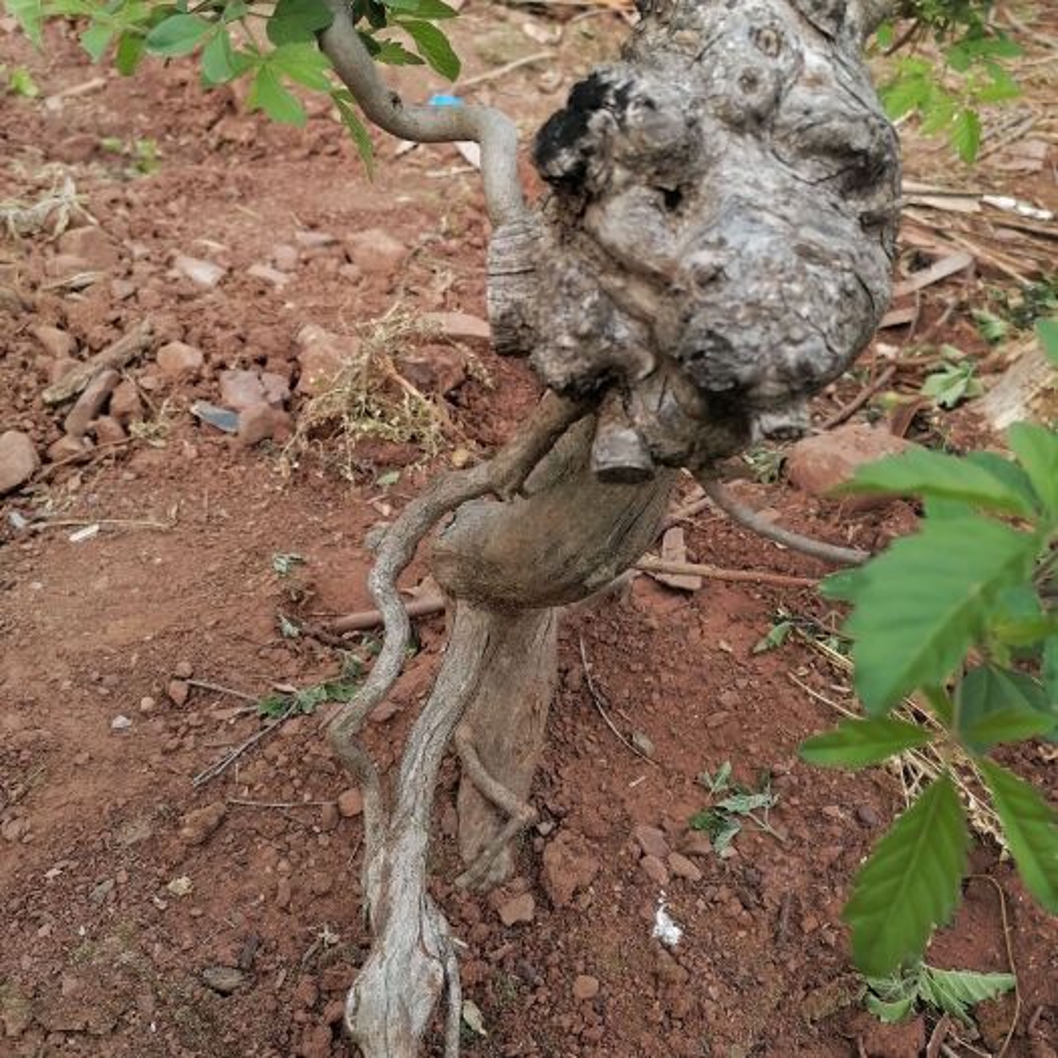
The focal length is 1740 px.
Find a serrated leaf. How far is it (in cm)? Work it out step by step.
Position in the image: (909, 881)
Opposite edges: (867, 974), (954, 784)
Size in the image = √((954 − 867)² + (974 − 784)²) = 209 px
True size ≈ 8.7 cm
Distance from the camera = focal length × true size ÷ size in the image = 1740 × 8.7 ÷ 209 = 72.4 cm
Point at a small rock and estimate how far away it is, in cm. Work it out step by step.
Position in the image: (841, 460)
Opposite edges: (788, 474), (909, 442)
Size in the image = √((909 − 788)² + (474 − 442)²) = 125 px
True size ≈ 10.7 cm
Distance from the camera = focal length × true size ÷ size in the image = 1740 × 10.7 ÷ 125 = 148.9 cm
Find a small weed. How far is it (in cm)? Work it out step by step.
Position in the image: (934, 992)
Opposite edges: (867, 998), (1016, 984)
Size in the image = √((1016 − 867)² + (998 − 984)²) = 150 px
True size ≈ 9.7 cm
Distance from the camera = focal length × true size ÷ size in the image = 1740 × 9.7 ÷ 150 = 112.5 cm
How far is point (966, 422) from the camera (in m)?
1.648
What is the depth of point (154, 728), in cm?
125.0
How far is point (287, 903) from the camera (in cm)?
112.1
